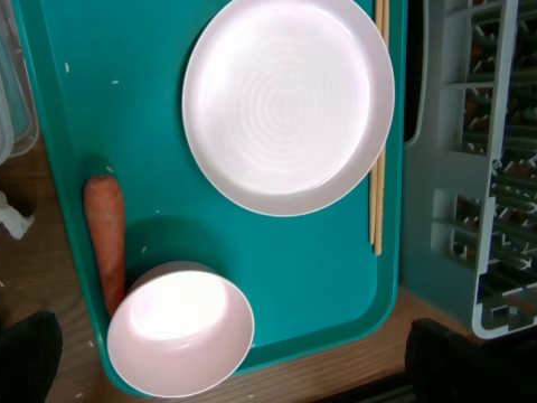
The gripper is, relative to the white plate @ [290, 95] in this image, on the left.
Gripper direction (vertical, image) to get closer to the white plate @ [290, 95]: up.
